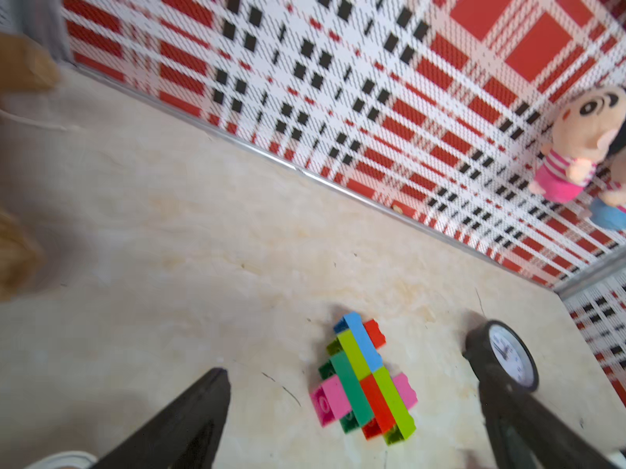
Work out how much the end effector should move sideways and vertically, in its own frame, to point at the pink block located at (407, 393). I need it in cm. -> right by 6.1 centimeters; down by 19.1 centimeters
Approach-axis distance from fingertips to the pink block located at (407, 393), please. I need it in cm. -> 12.1 centimeters
